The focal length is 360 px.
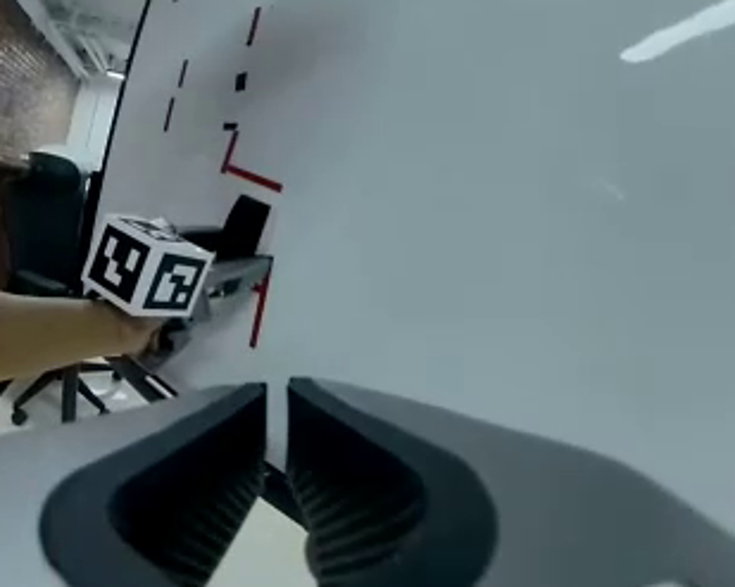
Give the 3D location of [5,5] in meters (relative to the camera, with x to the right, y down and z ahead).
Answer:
(-2.812, -2.180, 1.309)

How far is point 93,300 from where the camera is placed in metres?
0.277

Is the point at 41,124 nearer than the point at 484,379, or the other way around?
the point at 484,379

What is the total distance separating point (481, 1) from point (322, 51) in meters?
0.195

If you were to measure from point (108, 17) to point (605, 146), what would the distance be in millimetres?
4424

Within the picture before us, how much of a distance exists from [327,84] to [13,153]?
13.713ft

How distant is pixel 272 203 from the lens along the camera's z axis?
0.420 meters

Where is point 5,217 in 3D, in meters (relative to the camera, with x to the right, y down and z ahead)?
(-1.478, -0.236, 0.996)

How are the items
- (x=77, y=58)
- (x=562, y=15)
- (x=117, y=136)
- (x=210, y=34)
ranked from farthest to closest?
(x=77, y=58) → (x=117, y=136) → (x=210, y=34) → (x=562, y=15)

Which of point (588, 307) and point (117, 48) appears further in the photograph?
point (117, 48)

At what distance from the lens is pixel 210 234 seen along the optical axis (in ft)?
1.338

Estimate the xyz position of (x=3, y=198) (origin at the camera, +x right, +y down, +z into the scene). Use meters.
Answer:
(-1.486, -0.315, 0.971)

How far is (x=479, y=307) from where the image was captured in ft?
1.113

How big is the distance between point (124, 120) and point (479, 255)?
2.285 ft

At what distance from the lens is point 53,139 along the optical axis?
3.232 metres

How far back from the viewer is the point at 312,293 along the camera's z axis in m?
0.407

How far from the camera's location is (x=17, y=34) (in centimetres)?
164.3

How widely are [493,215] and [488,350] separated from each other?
122 millimetres

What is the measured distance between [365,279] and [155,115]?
0.492m

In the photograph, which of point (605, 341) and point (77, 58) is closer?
point (605, 341)

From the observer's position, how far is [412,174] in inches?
13.77

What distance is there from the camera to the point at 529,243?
1.039 feet

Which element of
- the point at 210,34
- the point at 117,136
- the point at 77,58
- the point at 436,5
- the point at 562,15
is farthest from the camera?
the point at 77,58
